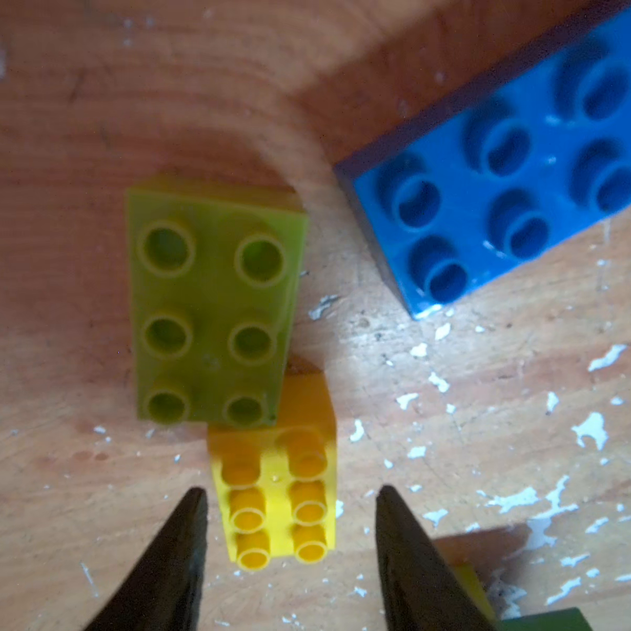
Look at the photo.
Input: Should the gripper go up or down in the onboard camera view so it's aimed squarely at the lime brick @ (213, 237)?
Output: Up
Input: Sideways move to line up with the lime brick @ (213, 237), please. (Unit: mm)
Output: Left: 14 millimeters
